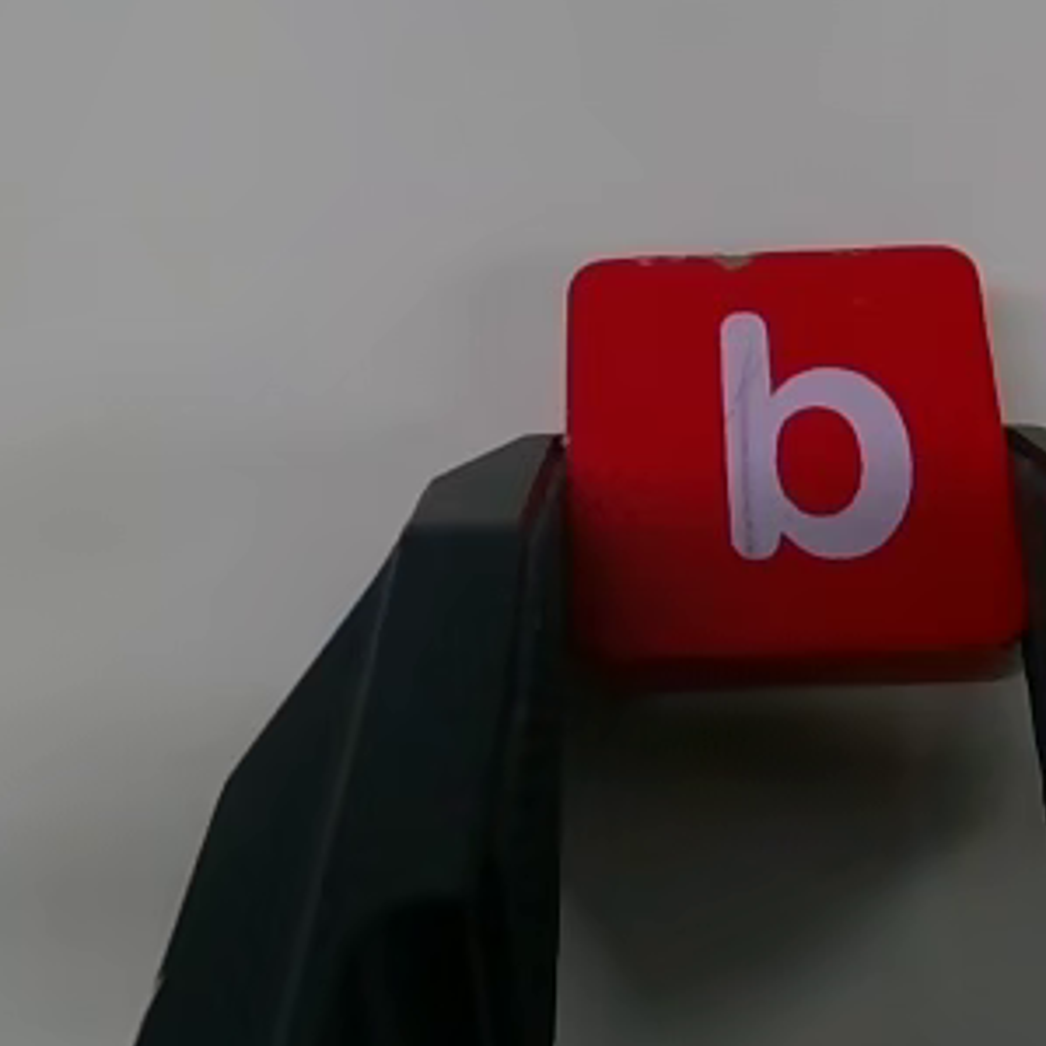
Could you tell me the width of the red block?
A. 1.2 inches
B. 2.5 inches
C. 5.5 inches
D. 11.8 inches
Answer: A
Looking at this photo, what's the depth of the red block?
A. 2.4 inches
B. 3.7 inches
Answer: B
